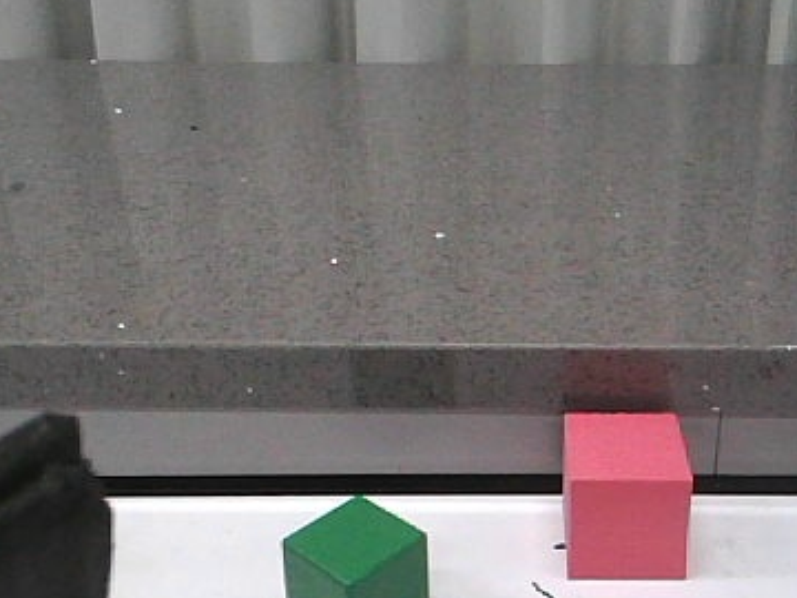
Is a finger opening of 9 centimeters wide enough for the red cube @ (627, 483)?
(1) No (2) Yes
(2) Yes
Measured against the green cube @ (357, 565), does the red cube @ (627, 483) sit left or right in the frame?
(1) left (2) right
(2) right
